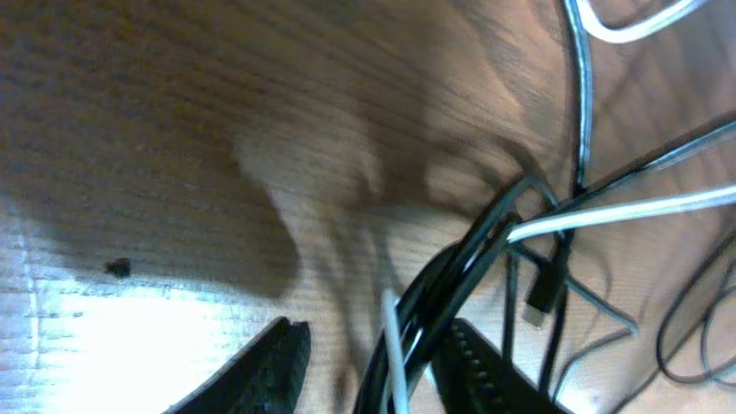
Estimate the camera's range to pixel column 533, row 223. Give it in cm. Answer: Close to 14.0 cm.
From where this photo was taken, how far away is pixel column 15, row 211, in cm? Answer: Roughly 6.5 cm from the viewpoint.
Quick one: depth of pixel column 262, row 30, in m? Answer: Depth: 0.070 m.
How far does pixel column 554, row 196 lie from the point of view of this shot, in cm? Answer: 14.5 cm from the camera.
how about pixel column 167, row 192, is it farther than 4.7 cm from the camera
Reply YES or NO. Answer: YES
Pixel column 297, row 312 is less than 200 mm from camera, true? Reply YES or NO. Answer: YES
